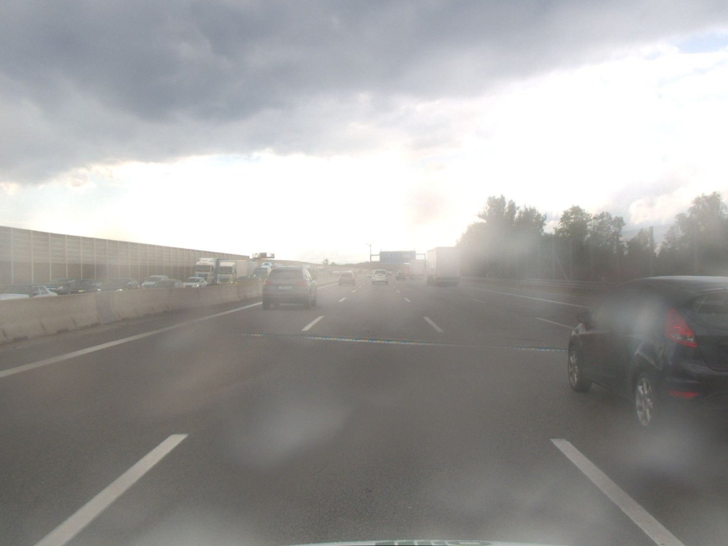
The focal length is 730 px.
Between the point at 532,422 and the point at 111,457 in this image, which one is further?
the point at 532,422

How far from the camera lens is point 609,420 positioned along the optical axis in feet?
24.8

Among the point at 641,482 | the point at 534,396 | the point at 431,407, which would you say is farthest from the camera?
the point at 534,396

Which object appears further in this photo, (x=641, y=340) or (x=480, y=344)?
(x=480, y=344)

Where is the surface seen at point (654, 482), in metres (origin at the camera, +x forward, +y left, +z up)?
(5.39, -2.17, -1.49)

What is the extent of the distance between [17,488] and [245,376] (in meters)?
5.55

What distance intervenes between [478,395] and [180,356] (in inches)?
251

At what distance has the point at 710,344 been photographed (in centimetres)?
551

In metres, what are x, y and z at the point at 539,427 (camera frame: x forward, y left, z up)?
(7.29, -1.76, -1.47)

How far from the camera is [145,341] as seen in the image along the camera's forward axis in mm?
16612

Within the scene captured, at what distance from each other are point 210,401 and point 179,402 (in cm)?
38

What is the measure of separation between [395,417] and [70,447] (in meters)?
3.17

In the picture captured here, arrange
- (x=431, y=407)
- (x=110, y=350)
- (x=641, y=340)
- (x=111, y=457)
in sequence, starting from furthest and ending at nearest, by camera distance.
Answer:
(x=110, y=350) → (x=431, y=407) → (x=641, y=340) → (x=111, y=457)

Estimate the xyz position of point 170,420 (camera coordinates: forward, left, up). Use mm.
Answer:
(7804, 2023, -1471)

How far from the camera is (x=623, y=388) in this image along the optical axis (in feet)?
25.2

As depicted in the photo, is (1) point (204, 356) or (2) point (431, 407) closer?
(2) point (431, 407)

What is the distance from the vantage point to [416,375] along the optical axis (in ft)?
35.7

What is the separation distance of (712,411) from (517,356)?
770 centimetres

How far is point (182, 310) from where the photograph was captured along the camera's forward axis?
27238mm

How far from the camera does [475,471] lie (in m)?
5.67

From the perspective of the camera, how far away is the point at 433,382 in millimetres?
10217

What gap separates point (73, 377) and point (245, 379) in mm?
2549

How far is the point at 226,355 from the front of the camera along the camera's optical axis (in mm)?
13565
